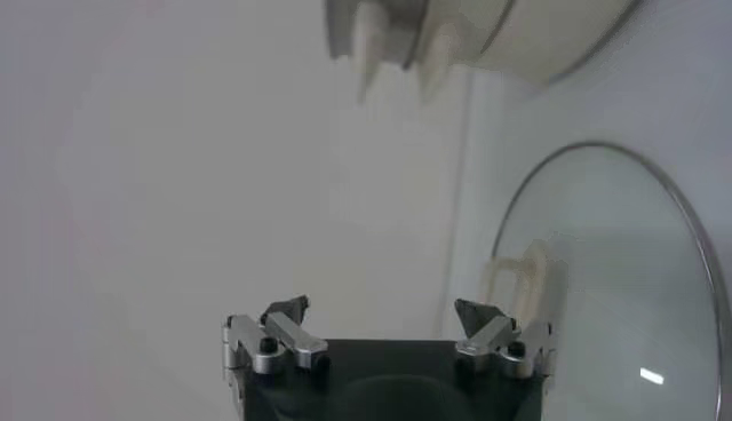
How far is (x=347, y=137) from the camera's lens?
0.63m

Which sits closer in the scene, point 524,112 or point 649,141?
point 649,141

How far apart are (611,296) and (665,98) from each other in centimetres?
13.1

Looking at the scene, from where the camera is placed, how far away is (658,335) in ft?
0.72

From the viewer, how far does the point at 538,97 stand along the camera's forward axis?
0.39 metres

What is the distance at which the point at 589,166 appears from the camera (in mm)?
292

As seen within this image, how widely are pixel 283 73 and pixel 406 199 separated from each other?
0.30 m

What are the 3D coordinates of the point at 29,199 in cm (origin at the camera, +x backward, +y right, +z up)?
(-64.3, -58.5, 2.2)

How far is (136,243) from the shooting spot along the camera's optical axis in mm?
642

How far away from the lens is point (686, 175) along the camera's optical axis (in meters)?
0.21

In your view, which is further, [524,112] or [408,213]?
[408,213]

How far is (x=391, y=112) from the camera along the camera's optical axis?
24.87 inches

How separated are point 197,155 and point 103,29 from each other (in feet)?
0.87

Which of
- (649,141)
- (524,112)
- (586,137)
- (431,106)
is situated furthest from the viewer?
(431,106)

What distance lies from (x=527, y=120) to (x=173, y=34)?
594mm

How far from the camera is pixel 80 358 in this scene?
647 mm

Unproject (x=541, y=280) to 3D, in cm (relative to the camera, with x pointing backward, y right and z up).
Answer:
(-29.7, 13.8, -5.4)

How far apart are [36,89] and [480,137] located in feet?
2.45

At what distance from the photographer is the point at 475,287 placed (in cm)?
51.3

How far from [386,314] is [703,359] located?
47.5 centimetres

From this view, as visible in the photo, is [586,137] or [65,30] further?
[65,30]

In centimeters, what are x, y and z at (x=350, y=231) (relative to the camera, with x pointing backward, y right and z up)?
(-63.4, -2.9, -3.3)

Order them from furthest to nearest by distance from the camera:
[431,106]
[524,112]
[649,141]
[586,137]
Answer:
[431,106], [524,112], [586,137], [649,141]
